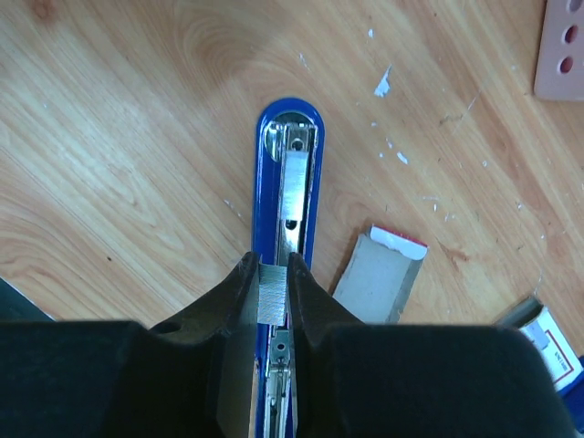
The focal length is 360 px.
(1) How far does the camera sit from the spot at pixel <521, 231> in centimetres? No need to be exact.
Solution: 23 cm
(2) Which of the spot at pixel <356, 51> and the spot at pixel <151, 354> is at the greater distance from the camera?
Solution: The spot at pixel <356, 51>
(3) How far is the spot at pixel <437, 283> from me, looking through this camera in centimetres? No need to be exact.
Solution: 23 cm
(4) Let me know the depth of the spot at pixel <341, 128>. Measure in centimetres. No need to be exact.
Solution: 20 cm
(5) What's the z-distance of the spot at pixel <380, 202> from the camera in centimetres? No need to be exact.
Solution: 21 cm
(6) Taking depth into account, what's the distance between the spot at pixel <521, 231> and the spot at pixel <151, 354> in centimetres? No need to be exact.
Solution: 25 cm
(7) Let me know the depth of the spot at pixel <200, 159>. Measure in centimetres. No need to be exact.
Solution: 19 cm
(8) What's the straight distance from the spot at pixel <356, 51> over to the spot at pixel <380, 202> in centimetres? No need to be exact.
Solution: 9 cm
